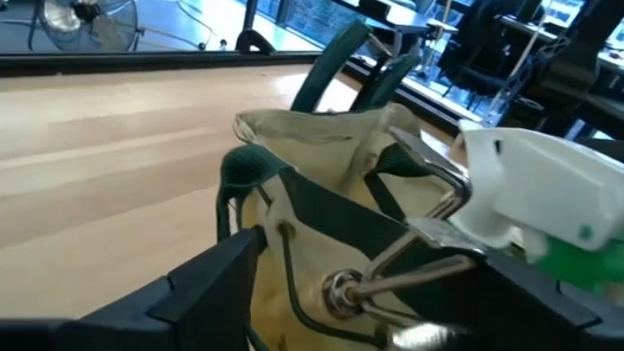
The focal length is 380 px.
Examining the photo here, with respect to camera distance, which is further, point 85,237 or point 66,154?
point 66,154

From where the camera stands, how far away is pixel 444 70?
115.17 inches

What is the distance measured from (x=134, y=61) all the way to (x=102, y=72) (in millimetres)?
47

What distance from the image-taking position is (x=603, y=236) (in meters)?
0.10

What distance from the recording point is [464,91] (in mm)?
2883

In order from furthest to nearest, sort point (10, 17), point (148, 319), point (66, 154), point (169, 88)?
1. point (10, 17)
2. point (169, 88)
3. point (66, 154)
4. point (148, 319)

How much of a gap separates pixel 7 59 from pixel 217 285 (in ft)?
1.56

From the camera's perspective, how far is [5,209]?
10.39 inches

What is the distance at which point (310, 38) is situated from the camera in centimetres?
402.1

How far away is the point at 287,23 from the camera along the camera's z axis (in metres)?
4.17

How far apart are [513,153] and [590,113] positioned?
3.417 ft

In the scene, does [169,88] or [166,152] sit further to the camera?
[169,88]

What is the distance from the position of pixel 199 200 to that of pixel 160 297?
27.3 cm

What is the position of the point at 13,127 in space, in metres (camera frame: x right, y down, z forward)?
(-0.266, -0.043, 0.338)

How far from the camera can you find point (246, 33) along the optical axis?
67.1cm

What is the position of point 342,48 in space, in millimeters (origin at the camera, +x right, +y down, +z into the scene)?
(15, -63, 190)

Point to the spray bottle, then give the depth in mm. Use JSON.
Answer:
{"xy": [555, 204], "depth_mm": 115}

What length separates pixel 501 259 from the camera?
0.273 ft
